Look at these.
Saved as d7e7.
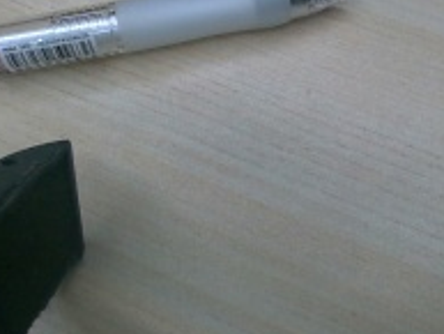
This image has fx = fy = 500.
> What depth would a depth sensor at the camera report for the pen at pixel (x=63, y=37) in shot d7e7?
The camera is 114 mm from the pen at pixel (x=63, y=37) in shot d7e7.
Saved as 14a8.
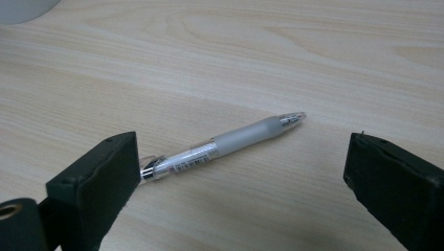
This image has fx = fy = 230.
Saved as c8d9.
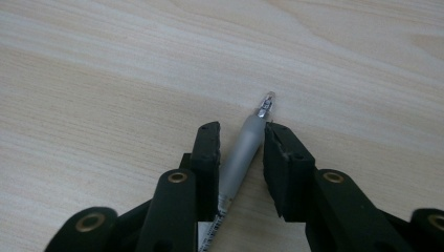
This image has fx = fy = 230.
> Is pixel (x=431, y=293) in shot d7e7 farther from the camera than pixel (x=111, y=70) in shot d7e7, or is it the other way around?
Farther: pixel (x=111, y=70) in shot d7e7
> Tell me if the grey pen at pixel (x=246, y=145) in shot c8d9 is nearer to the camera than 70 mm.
No.
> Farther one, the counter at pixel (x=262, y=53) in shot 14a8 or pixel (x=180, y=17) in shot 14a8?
Pixel (x=180, y=17) in shot 14a8, it's more distant.
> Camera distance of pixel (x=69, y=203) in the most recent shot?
About 112 mm from the camera.
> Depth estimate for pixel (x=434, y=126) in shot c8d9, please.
Roughly 118 mm from the viewpoint.
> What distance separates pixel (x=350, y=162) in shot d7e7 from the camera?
107 mm, roughly.
